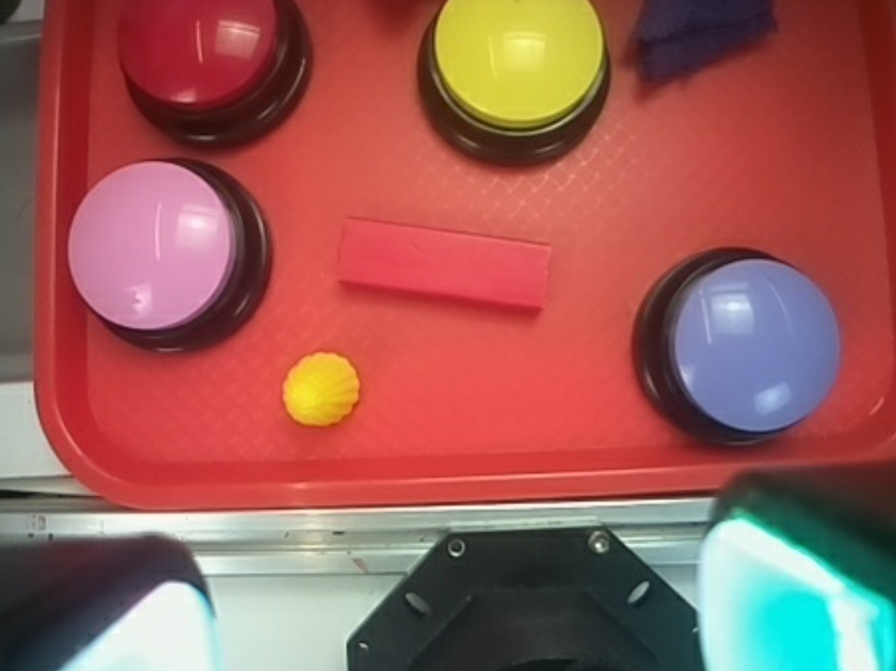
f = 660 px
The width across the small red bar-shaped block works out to three centimetres.
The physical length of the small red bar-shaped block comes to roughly nine centimetres.
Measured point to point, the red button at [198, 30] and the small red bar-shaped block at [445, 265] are fourteen centimetres apart.
